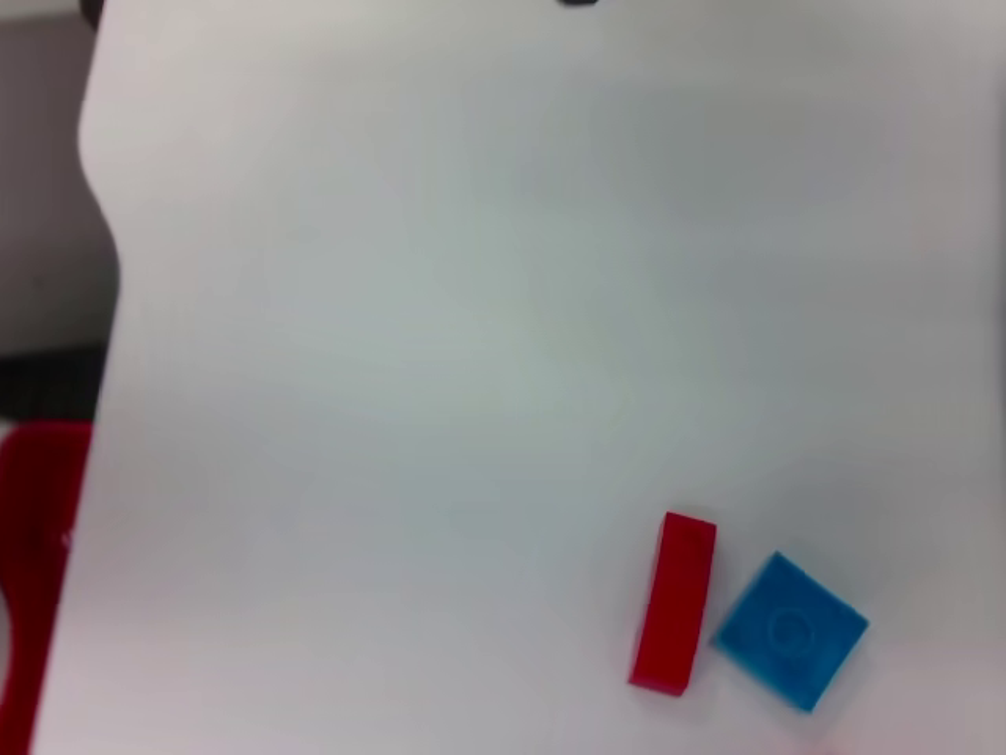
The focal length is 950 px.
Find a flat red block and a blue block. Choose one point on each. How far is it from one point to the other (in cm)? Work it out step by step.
Flat red block: pixel (675, 601), depth ≈ 27.8 cm
Blue block: pixel (789, 631), depth ≈ 27.7 cm
Gap in the image plane ≈ 3.4 cm
Depth gap = 27.8 - 27.7 = 0.1 cm
Total distance = sqrt(gap in the image plane^2 + depth gap^2) = sqrt(3.4^2 + 0.1^2) = 3.4 cm
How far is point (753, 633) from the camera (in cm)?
27.8
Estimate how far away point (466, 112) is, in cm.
33.4
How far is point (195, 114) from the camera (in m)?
0.335
